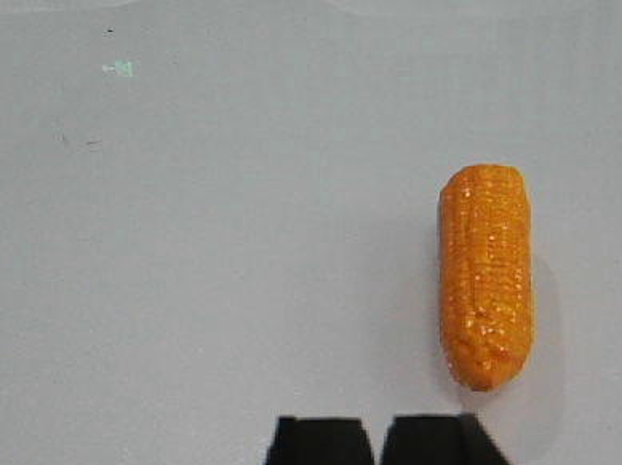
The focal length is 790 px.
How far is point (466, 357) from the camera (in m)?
0.303
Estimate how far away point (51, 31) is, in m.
0.699
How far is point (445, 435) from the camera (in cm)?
10.8
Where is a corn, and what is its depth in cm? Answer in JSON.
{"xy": [486, 304], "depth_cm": 31.3}
